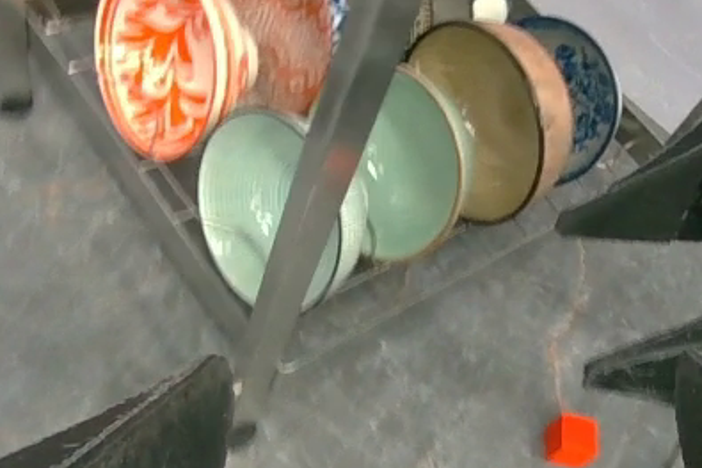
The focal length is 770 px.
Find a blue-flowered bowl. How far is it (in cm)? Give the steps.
Pixel: (582, 59)
Opposite edges: (558, 18), (597, 161)
Apparent span = √((597 - 558)² + (161 - 18)²) = 148 px
Real span ≈ 10.1 cm
Distance = focal length × real span / apparent span = 770 × 10.1 / 148 = 52.5 cm
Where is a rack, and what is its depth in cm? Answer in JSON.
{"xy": [351, 314], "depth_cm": 50.3}
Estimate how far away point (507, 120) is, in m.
0.461
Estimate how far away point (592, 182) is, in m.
0.653
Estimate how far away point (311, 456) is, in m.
0.442
